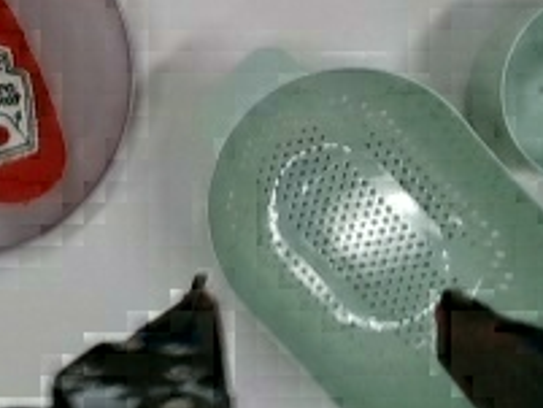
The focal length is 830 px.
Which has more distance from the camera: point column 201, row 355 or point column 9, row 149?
point column 9, row 149
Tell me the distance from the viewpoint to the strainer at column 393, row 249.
about 56.5 cm
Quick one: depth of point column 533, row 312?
about 54.4 cm
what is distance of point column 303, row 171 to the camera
about 55.6 cm
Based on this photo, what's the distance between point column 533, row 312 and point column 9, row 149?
about 33.9 cm
